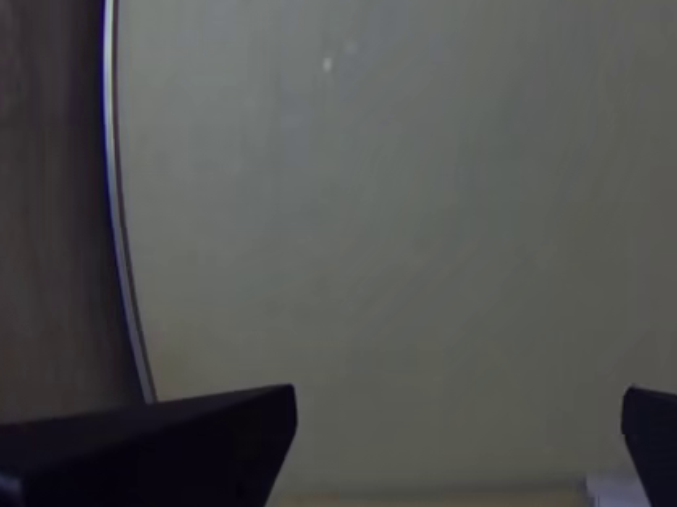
dist the surface at 275,419 to the surface at 613,39 (mm)? Leave out the unit. 514
is the surface at 401,117 further away than 410 millimeters from cam
Write 1 for yes and 0 for no. 1
what is distance of the surface at 396,97 to the camera
[mm] Leave out the unit. 531
Distance of the surface at 553,454 from the lens (mm)? Leave out the unit. 529
How far back from the lens is the surface at 168,25 (mm)? Leave out the unit. 590
i need the depth for the surface at 275,419
[mm] Leave out the unit. 98
I need to know which is nearer the camera, the surface at 323,315 or the surface at 613,39. surface at 613,39
The surface at 396,97 is how far from the surface at 401,117 (mm)? Leave out the unit. 20
